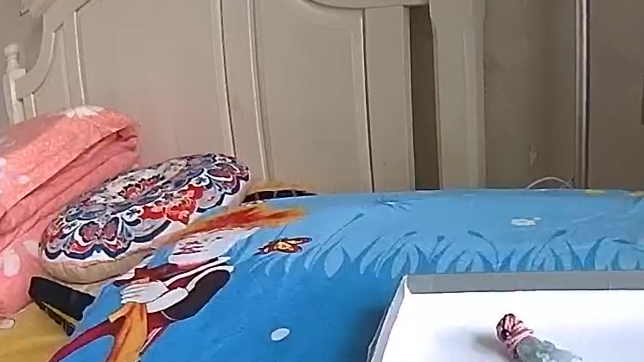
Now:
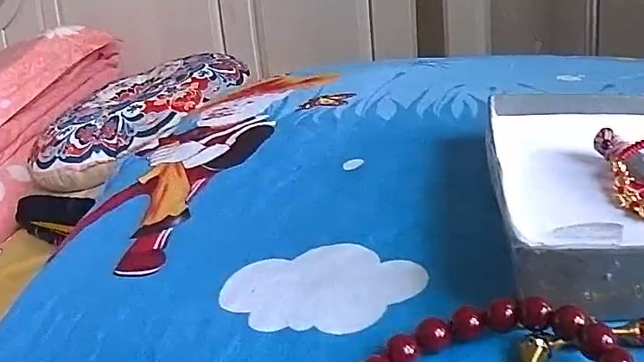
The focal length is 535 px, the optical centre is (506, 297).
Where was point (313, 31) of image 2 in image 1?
[314, 135]
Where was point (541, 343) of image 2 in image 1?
out of view
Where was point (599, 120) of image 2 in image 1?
[509, 300]
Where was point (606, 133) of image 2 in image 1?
[507, 320]
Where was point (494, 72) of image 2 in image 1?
[449, 215]
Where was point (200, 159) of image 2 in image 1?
[161, 303]
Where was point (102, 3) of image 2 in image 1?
[122, 84]
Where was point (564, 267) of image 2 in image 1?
out of view
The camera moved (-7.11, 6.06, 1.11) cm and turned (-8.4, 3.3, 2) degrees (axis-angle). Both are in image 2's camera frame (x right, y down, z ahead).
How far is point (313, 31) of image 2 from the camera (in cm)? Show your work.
In image 1: (314, 135)
Lens distortion: too large to triangulate
Depth ≈ 82.1 cm
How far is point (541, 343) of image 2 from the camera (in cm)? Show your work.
In image 1: out of view, so can't triangulate
Depth ≈ 17.3 cm
